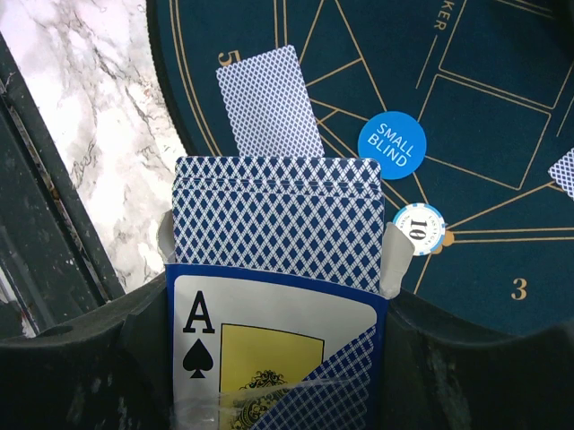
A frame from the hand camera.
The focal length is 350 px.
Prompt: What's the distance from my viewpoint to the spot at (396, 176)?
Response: 260 millimetres

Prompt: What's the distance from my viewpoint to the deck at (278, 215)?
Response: 97 millimetres

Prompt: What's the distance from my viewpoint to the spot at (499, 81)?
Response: 255 millimetres

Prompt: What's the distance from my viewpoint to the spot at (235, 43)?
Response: 267 millimetres

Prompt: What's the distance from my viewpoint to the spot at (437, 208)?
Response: 265 millimetres

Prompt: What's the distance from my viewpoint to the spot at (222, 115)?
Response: 271 millimetres

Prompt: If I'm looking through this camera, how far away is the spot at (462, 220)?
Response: 264 millimetres

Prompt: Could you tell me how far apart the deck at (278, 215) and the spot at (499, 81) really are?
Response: 244 millimetres

